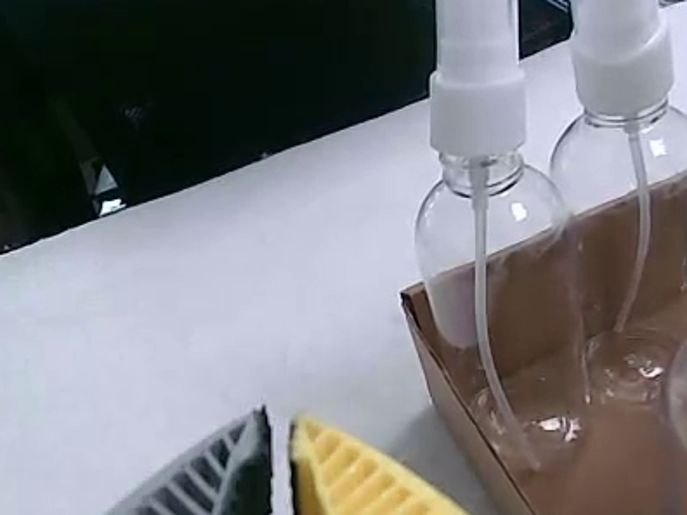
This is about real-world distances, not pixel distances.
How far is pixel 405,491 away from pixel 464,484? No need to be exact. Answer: 15 centimetres
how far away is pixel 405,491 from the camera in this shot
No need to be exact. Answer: 11 centimetres
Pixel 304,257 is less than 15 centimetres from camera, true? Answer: no
